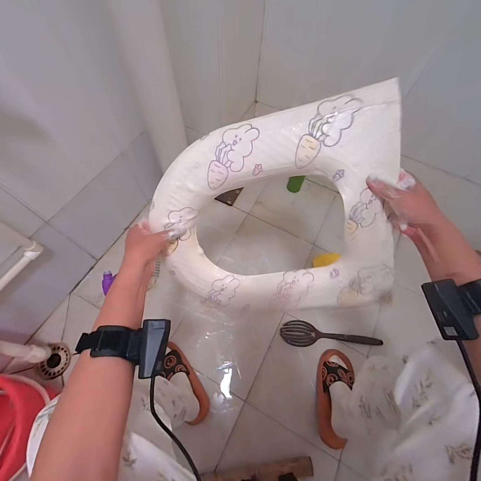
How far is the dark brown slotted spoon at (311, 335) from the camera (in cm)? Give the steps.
Edges: (284, 340), (382, 340)
True size across the line of sight: about 33.2 cm
Apparent size = 382 - 284 = 98 px
Focal length: about 240 px
Depth = focal length * true size / apparent size = 240 * 33.2 / 98 = 81.3 cm
